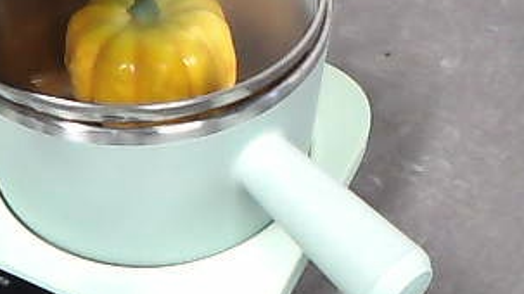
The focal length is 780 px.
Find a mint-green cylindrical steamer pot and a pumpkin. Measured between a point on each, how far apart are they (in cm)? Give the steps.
Mint-green cylindrical steamer pot: at (172, 182), depth ≈ 29.6 cm
Pumpkin: at (149, 42), depth ≈ 35.0 cm
Gap in the image plane ≈ 6.8 cm
Depth gap = 35.0 - 29.6 = 5.4 cm
Straight-line distance = √(gap in the image plane² + depth gap²) = √(6.8² + 5.4²) = 8.7 cm
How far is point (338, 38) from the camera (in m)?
0.523
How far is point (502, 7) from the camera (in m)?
0.551
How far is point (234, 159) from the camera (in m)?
0.298
